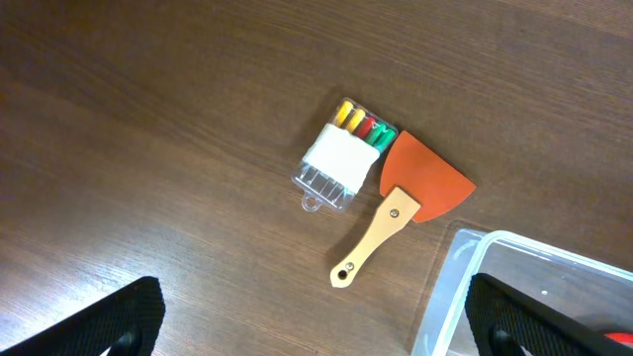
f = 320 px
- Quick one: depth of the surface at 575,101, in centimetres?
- Estimated at 34.5 cm.
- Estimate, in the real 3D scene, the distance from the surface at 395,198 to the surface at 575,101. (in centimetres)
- Just about 22.3 cm.
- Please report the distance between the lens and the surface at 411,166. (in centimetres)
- About 35.0 cm from the camera.
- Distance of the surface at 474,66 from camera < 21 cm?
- no
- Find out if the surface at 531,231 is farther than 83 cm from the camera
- no
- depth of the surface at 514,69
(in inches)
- That's 13.9 in.
